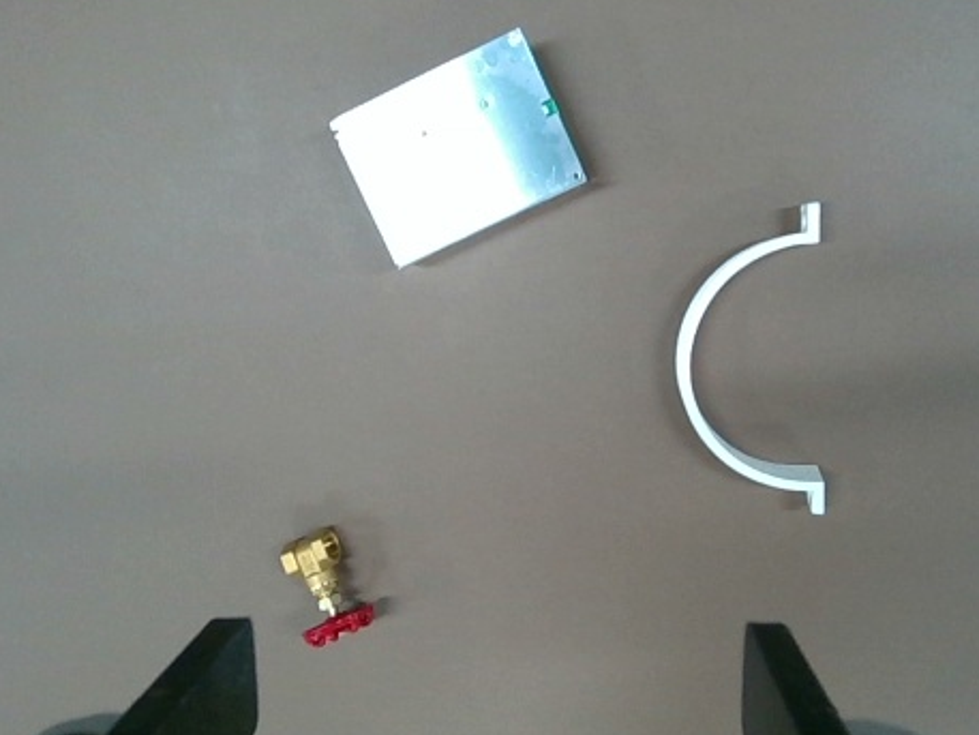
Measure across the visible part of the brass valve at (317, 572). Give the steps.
Physical span: about 7.2 cm
Edges: (302, 536), (344, 633)
Apparent span = sqrt((344 - 302)^2 + (633 - 536)^2) = 106 px
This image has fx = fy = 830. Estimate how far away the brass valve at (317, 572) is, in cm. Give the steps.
Depth = focal length * physical span / apparent span = 830 * 7.2 / 106 = 56.4 cm
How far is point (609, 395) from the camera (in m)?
0.560
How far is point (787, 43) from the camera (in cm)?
51.4
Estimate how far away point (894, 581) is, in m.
0.566
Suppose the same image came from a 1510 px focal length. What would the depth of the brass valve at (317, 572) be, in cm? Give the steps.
Depth = focal length * physical span / apparent span = 1510 * 7.2 / 106 = 102.6 cm
